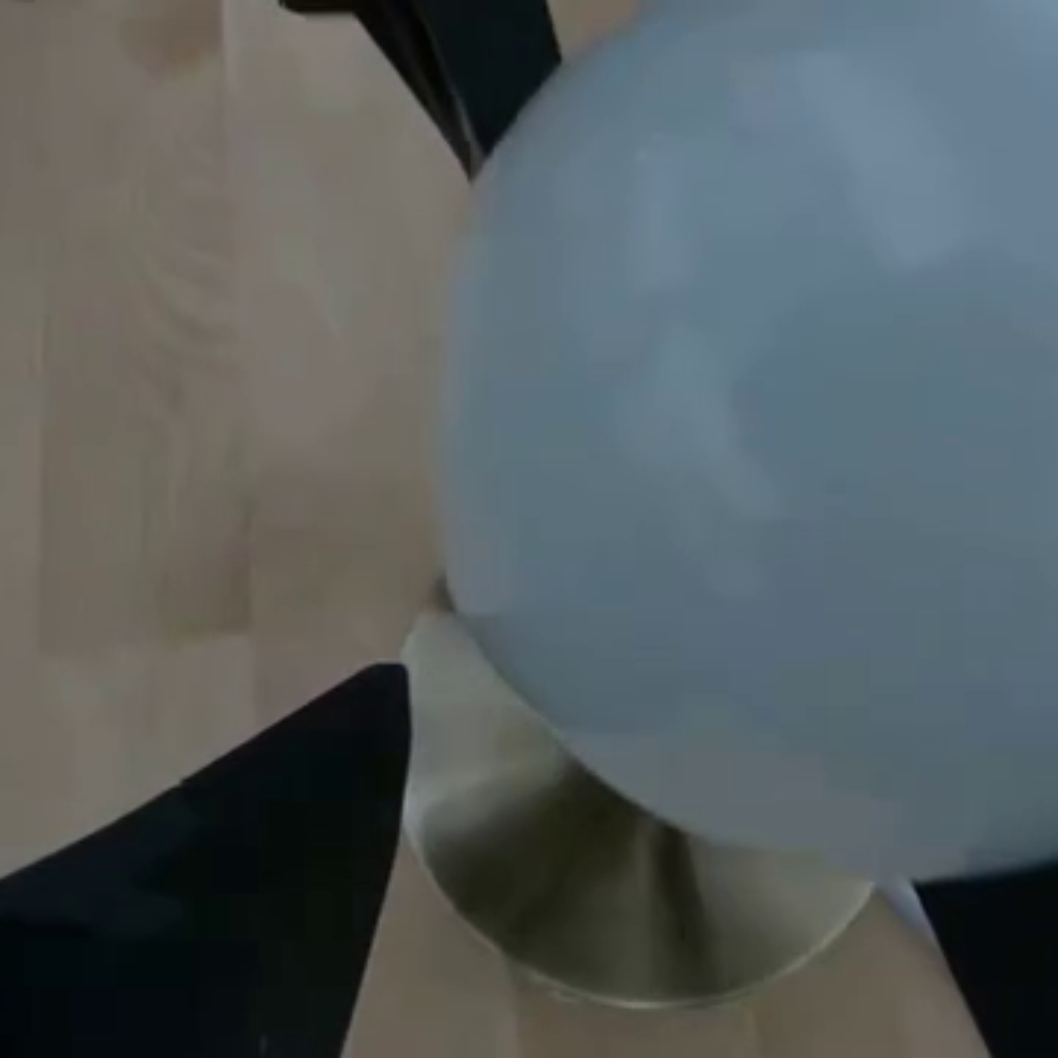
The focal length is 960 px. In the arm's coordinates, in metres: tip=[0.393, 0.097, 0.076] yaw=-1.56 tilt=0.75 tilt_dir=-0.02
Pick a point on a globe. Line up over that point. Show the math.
Globe: at (927, 412)
Spot straight below the gripper: (637, 696)
Error right in the picture ≈ 0.011 m
Error up in the picture ≈ 0.004 m
Picture right, in the arm's axes = (cos(yaw), sin(yaw)) = (cos(-1.56), sin(-1.56)) = (0.011, -1.000)
Picture up, in the arm's axes = (-sin(yaw), cos(yaw)) = (1.000, 0.011)
Move = error right * picture right + error up * picture up = 0.011 * (0.011, -1.000) + 0.004 * (1.000, 0.011) = (0.004, -0.011) m
Target = tip + move = (0.393, 0.097) + (0.004, -0.011) = (0.397, 0.086) m
Distance to move = sqrt(0.004^2 + (-0.011)^2) = 0.012 m
Lined up before the move (within 0.02 m)? 0.012 < 0.02, so yes
